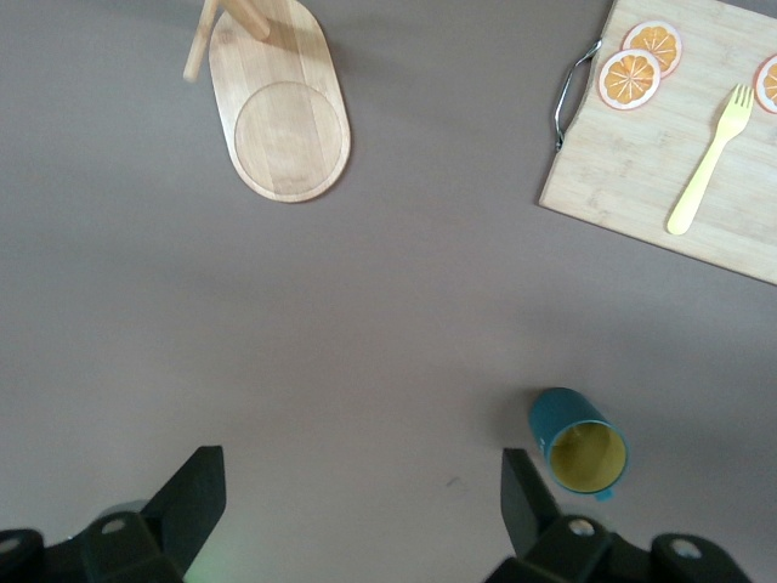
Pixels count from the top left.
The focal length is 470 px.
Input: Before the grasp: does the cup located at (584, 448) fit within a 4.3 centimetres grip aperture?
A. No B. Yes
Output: A. No
